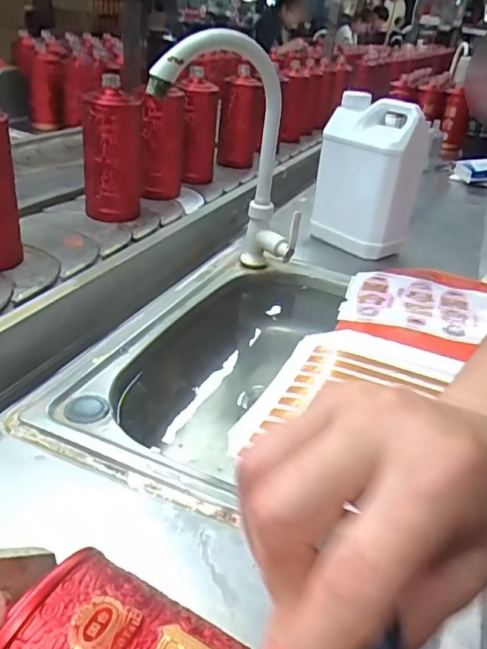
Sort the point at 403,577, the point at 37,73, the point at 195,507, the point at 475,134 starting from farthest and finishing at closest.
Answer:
1. the point at 475,134
2. the point at 37,73
3. the point at 195,507
4. the point at 403,577

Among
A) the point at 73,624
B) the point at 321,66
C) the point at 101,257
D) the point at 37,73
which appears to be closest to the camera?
the point at 73,624

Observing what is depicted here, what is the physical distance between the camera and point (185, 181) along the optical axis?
3.316 ft

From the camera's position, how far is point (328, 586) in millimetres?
132

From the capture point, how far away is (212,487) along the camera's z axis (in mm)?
399

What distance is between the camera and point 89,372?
1.686 feet

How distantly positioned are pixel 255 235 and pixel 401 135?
0.321m

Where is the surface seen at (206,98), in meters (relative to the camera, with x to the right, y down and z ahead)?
(-0.071, -0.435, 0.991)

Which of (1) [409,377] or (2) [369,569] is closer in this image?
(2) [369,569]

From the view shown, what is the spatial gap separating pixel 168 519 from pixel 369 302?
41.5 cm

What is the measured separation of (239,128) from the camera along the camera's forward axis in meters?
1.130

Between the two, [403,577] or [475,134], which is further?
[475,134]

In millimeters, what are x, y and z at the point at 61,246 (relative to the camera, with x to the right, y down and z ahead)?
(-252, -108, 714)

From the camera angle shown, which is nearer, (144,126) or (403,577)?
(403,577)

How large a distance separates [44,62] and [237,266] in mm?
995

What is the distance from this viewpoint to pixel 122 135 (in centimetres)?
73.9

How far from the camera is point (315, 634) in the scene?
12.8 cm

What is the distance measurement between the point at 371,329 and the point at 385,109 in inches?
15.26

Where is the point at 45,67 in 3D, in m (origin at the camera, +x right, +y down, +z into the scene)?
(-0.529, -0.686, 1.373)

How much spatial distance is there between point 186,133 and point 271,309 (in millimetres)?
391

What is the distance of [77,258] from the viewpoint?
689mm

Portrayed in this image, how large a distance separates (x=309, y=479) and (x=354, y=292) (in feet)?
2.167

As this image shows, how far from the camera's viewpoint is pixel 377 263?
2.858ft
